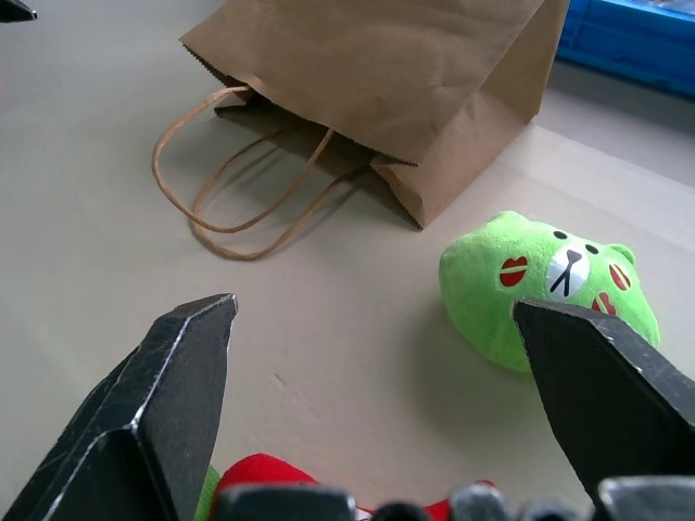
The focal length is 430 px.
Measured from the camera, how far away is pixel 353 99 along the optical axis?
0.25 metres

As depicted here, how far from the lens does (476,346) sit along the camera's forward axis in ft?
0.66

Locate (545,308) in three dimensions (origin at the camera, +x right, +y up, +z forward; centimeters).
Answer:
(4.3, -1.0, 9.0)

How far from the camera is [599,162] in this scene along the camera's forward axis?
0.29m

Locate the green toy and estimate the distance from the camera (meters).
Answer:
[550, 284], 0.171 meters

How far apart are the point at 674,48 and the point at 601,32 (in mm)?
54

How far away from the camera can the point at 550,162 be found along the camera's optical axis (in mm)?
295

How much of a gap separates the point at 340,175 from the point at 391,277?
0.09 meters

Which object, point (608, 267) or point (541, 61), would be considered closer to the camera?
point (608, 267)

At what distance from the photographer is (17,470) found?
17.7 cm

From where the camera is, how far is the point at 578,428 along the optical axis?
0.256 ft

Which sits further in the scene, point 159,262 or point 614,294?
point 159,262

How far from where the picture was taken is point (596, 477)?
2.88 inches

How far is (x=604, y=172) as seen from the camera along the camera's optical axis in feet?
0.94

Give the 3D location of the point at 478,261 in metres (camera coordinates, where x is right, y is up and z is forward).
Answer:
(0.059, 0.000, 0.185)

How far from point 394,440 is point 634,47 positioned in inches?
14.25

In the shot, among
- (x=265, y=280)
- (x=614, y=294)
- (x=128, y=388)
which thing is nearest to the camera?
(x=128, y=388)

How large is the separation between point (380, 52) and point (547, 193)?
138 mm
